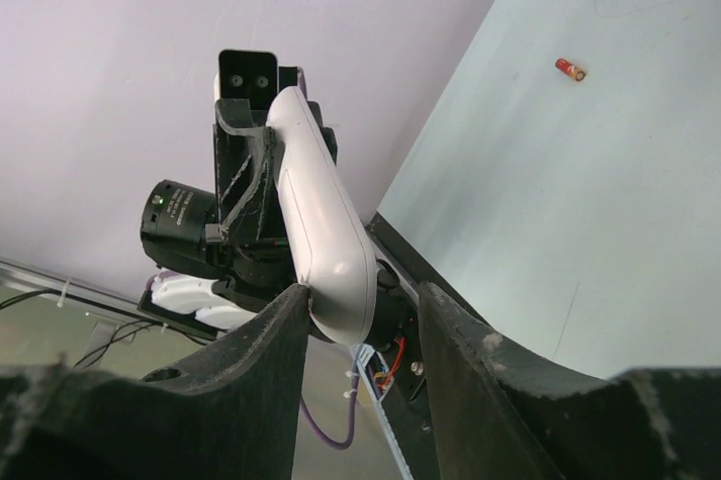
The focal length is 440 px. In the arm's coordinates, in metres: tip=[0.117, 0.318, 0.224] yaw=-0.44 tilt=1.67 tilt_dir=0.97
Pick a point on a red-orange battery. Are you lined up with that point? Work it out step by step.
Red-orange battery: pixel (570, 70)
Where the gripper would land, going straight down: (363, 294)
Error right in the image ≈ 0.080 m
Error up in the image ≈ 0.326 m
Image right, in the arm's axes = (cos(yaw), sin(yaw)) = (cos(-0.44), sin(-0.44)) = (0.905, -0.426)
Image up, in the arm's axes = (-sin(yaw), cos(yaw)) = (0.426, 0.905)
Move = error right × image right + error up × image up = 0.080 × (0.905, -0.426) + 0.326 × (0.426, 0.905) = (0.211, 0.261) m
Goal = tip + move = (0.117, 0.318) + (0.211, 0.261) = (0.328, 0.579) m
Distance to move = √(0.211² + 0.261²) = 0.336 m
Lined up (within 0.02 m)? 0.336 ≥ 0.02, so no
